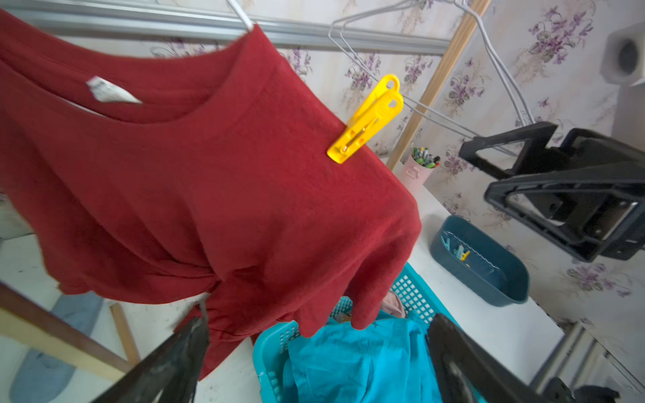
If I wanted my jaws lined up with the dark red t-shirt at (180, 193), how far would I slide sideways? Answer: left by 5.2 inches
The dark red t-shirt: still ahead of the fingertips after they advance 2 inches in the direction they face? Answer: yes
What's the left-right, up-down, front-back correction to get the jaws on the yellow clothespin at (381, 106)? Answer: right by 1.3 inches, then up by 2.9 inches, then forward by 2.5 inches
